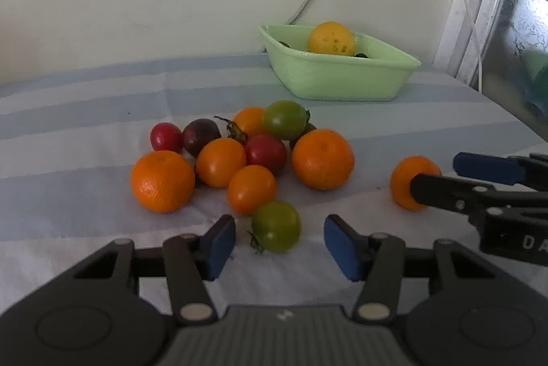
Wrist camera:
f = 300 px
Would the small green tomato make it through a 1 centimetre-wide passage? Return a boolean.

false

the small green tomato vs the striped cloth, which is further away

striped cloth

I'd like to know the distance between the small green tomato at (276, 227) and the striped cloth at (55, 137). Give it in centimeters. Digits only.

21.0

